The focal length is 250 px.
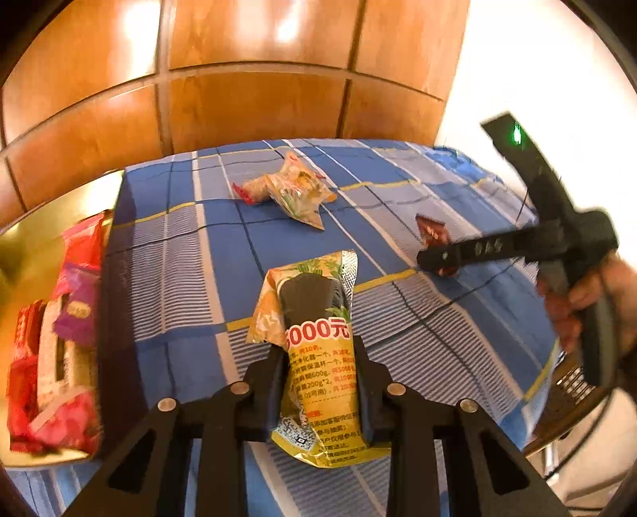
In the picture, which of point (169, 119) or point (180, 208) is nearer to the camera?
point (180, 208)

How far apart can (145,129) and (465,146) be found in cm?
84.3

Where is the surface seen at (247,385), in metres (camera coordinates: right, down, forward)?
(-0.024, 0.039, 0.079)

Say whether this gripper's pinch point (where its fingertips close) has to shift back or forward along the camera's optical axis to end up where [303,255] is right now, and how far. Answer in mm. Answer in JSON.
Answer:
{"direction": "forward", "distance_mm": 77}

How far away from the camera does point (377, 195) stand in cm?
30.6

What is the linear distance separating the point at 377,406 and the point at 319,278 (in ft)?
0.219

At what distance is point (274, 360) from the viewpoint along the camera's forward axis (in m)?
0.096

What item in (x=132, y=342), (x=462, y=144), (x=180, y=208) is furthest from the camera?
(x=462, y=144)

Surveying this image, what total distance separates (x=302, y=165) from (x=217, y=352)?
0.693 ft

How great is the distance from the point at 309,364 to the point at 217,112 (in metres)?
0.471

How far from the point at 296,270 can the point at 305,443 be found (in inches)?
3.25

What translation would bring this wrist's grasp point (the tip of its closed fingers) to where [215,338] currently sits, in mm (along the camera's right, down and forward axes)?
(-63, 4, 12)

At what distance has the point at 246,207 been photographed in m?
0.246

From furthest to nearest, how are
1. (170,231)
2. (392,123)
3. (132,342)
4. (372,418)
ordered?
1. (392,123)
2. (170,231)
3. (132,342)
4. (372,418)

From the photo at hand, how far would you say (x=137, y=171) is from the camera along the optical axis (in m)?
0.285

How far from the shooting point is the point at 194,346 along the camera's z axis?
0.135m

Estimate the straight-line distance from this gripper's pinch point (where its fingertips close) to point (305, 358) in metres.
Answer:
0.034

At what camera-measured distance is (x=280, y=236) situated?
0.727 feet

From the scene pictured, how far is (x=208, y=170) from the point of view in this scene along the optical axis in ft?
0.989

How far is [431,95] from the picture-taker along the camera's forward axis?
512 millimetres

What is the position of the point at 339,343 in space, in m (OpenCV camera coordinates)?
(0.010, 0.028, 0.101)

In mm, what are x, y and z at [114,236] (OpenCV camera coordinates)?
(-145, -29, 130)

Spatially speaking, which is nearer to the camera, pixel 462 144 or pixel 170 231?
pixel 170 231

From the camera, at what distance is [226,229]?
0.712 ft

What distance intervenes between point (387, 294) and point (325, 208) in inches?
4.97

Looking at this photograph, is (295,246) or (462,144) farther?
(462,144)

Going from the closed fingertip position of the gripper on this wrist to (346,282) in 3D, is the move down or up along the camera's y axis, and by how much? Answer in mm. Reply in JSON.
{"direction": "up", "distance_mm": 32}
